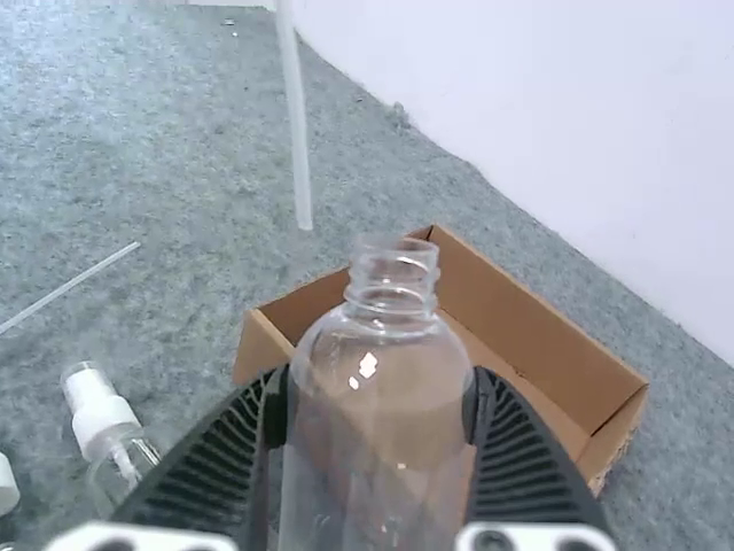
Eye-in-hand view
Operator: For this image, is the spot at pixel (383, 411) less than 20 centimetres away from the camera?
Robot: Yep
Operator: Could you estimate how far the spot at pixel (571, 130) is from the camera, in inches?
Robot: ~16.6 inches
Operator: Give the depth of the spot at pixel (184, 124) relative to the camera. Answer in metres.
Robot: ~0.387 metres
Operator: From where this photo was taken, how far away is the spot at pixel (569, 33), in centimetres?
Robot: ~40.2 centimetres
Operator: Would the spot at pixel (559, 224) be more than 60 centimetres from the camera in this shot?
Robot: Nope
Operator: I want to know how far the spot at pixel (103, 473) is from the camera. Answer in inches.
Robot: ~8.1 inches
